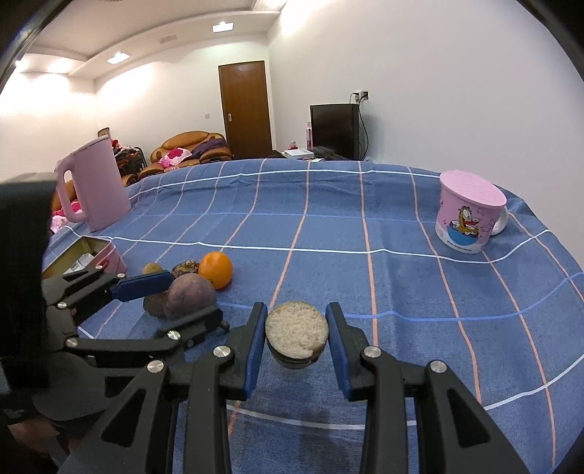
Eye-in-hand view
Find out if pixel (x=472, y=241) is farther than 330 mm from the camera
nope
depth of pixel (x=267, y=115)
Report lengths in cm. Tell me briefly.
Relative to the camera, pixel (x=267, y=115) sits at a depth of 382.4 cm.
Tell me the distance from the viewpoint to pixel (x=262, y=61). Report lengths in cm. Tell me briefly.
Pixel (x=262, y=61) lies at roughly 314.3 cm from the camera.
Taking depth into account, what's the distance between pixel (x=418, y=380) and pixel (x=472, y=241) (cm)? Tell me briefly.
The vector from pixel (x=418, y=380) to pixel (x=472, y=241) has a length of 25.1 cm.
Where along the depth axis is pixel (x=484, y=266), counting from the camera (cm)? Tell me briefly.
The distance between the lens and pixel (x=484, y=266) is 20.9 cm.
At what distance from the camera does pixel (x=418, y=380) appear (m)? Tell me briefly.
The distance from the camera to pixel (x=418, y=380) is 0.062 m.
